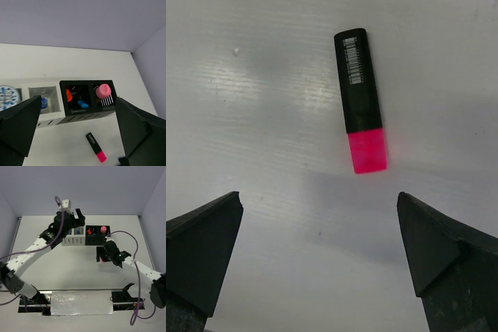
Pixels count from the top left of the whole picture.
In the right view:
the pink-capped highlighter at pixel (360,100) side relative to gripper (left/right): right
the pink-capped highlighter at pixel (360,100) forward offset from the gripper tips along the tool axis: 3 inches
